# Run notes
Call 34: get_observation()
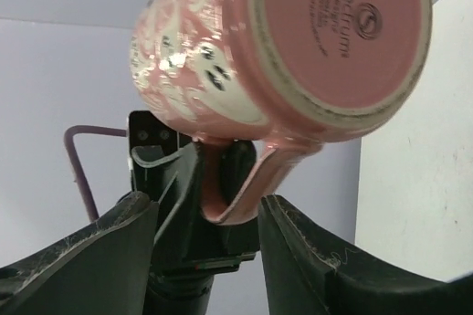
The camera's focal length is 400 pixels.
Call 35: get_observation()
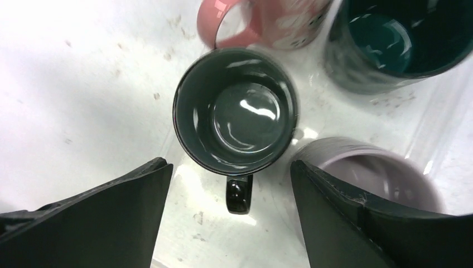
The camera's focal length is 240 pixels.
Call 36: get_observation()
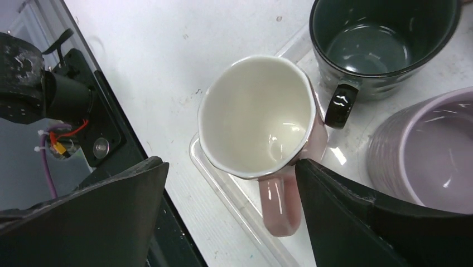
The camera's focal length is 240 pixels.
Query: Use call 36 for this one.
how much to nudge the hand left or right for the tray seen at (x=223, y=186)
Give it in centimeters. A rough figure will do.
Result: That's 1 cm left.
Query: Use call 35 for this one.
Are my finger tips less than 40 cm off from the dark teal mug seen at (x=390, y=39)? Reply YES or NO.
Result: YES
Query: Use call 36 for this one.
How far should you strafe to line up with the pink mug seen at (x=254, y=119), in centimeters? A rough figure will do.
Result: Close to 2 cm right.
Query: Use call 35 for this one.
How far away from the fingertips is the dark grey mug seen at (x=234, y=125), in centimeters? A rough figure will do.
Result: roughly 10 cm
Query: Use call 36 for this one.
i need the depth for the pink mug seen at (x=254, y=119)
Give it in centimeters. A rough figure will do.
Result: It's 20 cm away.
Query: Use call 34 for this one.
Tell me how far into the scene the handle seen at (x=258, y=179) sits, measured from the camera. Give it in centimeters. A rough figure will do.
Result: Its depth is about 16 cm.
